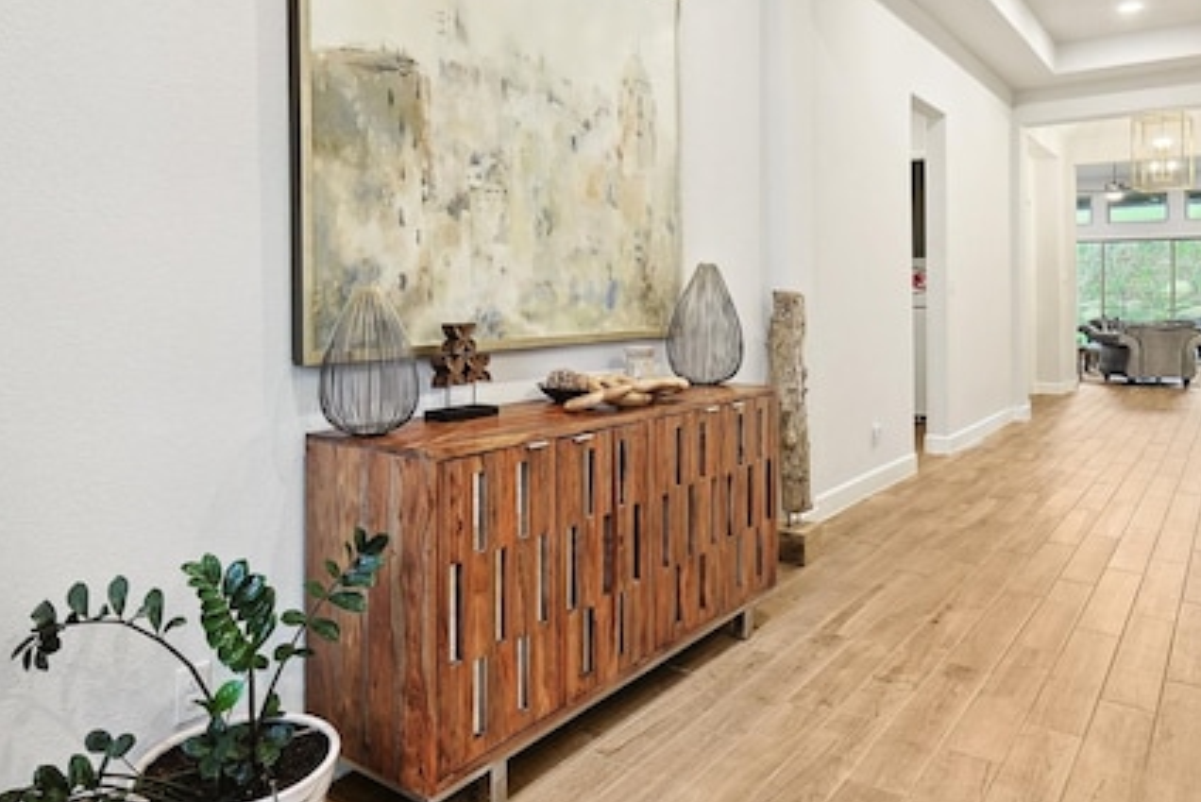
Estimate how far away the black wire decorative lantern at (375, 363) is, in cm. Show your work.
Edge pixels: (369, 287), (369, 437)
True span ≈ 31.8 cm
Span in pixels = 437 - 287 = 150 px
Focal length ≈ 870 px
Depth = focal length · true span / span in pixels = 870 · 31.8 / 150 = 184.4 cm
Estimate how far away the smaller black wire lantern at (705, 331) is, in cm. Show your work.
Edge pixels: (702, 261), (710, 385)
True span ≈ 40.3 cm
Span in pixels = √((710 - 702)² + (385 - 261)²) = 124 px
Depth = focal length · true span / span in pixels = 870 · 40.3 / 124 = 282.8 cm
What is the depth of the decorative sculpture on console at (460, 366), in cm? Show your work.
Edge pixels: (461, 321), (461, 421)
True span ≈ 23.9 cm
Span in pixels = 421 - 321 = 100 px
Depth = focal length · true span / span in pixels = 870 · 23.9 / 100 = 207.9 cm
